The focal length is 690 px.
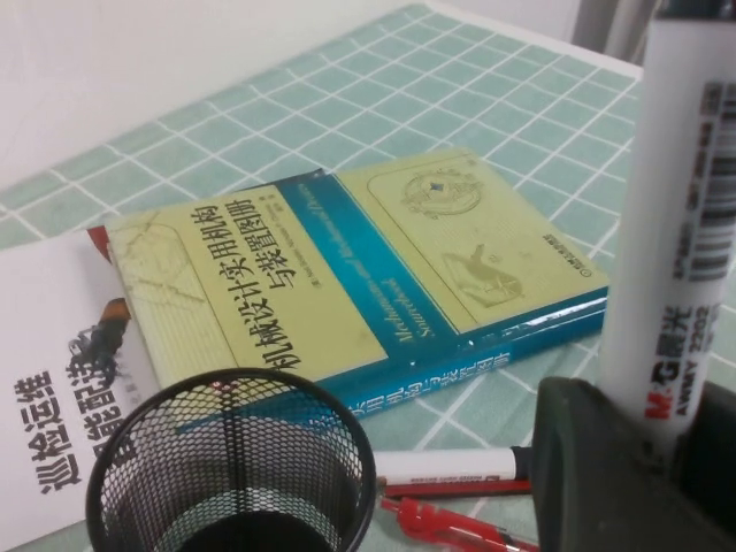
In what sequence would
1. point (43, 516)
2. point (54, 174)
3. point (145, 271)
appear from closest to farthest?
point (43, 516) < point (145, 271) < point (54, 174)

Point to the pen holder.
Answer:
(229, 459)

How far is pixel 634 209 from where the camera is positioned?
3.75 inches

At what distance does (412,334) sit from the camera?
374 millimetres

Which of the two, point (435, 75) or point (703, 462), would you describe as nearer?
point (703, 462)

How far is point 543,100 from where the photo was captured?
0.625 meters

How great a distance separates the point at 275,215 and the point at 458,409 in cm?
17.0

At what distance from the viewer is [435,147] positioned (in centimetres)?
56.0

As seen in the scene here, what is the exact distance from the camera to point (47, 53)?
467mm

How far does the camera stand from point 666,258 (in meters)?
0.094

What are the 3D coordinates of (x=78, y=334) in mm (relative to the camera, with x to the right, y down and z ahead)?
(-154, 27, 383)

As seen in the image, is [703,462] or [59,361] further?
[59,361]

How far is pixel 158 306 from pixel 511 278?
199mm

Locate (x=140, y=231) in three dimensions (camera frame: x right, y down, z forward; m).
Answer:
(-0.131, -0.032, 0.417)

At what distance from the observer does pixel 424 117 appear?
59.4 centimetres

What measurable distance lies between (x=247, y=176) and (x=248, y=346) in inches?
7.87

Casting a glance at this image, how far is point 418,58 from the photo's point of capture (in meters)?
0.679
